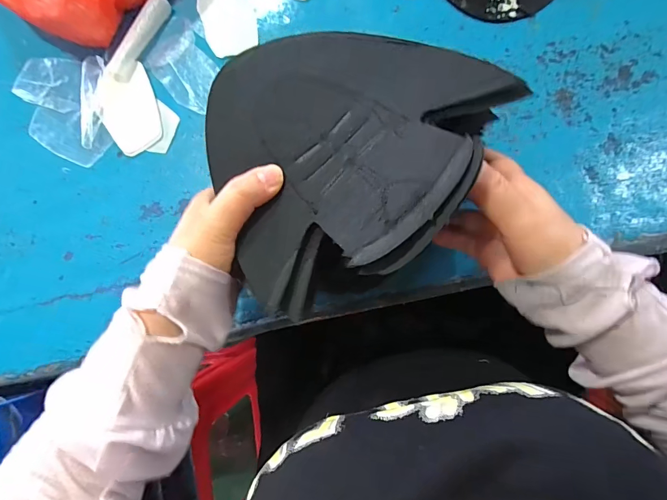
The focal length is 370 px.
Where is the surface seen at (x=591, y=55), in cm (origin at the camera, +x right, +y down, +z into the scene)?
(23.9, -18.0, 34.6)

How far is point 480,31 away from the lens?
1.179 feet

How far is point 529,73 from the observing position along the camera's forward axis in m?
0.349

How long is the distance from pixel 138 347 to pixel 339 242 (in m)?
0.134

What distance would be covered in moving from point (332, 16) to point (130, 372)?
36.2cm

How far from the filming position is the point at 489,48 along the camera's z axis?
1.169ft

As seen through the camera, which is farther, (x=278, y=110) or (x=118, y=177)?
(x=118, y=177)

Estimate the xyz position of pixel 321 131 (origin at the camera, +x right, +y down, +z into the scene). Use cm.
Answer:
(-0.8, -7.9, 24.9)

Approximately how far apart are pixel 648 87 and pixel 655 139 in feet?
0.162

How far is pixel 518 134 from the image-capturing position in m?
0.343

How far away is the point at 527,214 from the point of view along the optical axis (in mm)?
215

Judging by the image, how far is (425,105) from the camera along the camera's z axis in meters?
0.232

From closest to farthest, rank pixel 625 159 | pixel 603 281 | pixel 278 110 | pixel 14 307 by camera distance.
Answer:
pixel 603 281 < pixel 278 110 < pixel 625 159 < pixel 14 307

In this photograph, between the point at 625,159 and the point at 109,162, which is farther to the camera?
the point at 109,162

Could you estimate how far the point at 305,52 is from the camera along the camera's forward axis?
0.268 m

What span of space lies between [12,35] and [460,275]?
532mm

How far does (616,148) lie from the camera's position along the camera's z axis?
334mm

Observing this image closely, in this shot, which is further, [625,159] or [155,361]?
[625,159]

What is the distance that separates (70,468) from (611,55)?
525 millimetres

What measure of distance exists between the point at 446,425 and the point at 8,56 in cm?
54.8

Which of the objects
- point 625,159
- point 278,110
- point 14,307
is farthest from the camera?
point 14,307

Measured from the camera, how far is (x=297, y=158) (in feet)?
0.815

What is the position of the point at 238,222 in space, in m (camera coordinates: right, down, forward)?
(-0.060, -0.017, 0.236)
